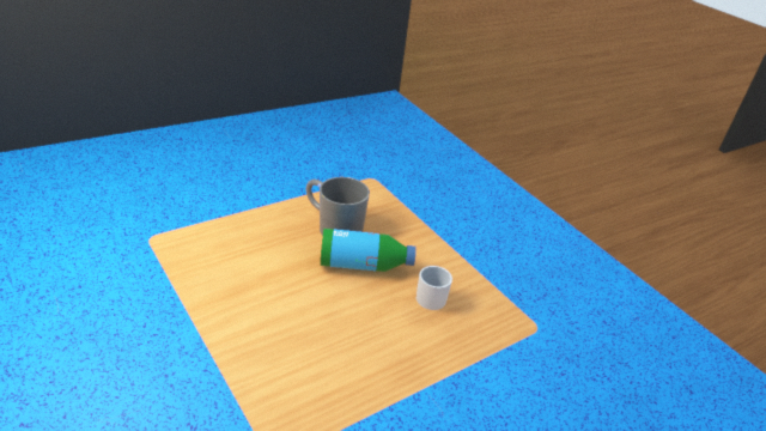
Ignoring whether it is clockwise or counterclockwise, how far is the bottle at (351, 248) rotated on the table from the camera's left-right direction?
Approximately 1°.

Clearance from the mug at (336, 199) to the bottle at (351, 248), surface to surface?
Approximately 1.9 cm.

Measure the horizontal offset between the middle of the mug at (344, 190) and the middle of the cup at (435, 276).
Approximately 20.4 cm.

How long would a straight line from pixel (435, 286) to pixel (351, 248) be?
Approximately 13.6 cm.

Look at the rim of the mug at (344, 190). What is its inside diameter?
Approximately 7.3 cm.

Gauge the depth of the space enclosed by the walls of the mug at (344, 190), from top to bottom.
Approximately 7.3 cm.

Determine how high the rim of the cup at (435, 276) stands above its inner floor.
Approximately 3.8 cm.

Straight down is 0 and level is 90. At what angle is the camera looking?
Approximately 55°.

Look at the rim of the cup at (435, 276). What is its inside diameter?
Approximately 4.2 cm.

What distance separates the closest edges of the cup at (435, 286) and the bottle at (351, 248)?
Approximately 3.0 cm.

